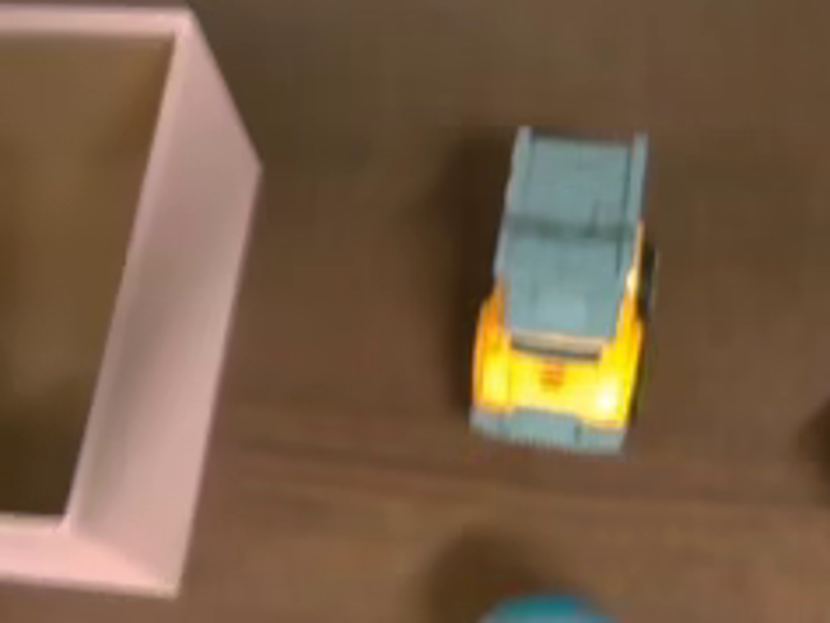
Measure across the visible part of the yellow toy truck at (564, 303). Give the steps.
Physical span ≈ 11.1 cm
Opposite edges: (546, 447), (586, 141)
Span in the image = √((586 − 546)² + (447 − 141)²) = 309 px
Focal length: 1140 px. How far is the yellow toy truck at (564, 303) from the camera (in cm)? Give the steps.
Depth = focal length × physical span ÷ span in the image = 1140 × 11.1 ÷ 309 = 41.0 cm
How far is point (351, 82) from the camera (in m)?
0.512
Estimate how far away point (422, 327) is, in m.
0.458
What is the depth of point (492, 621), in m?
0.362
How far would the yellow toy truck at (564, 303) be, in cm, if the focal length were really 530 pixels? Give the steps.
Depth = focal length × physical span ÷ span in the image = 530 × 11.1 ÷ 309 = 19.0 cm
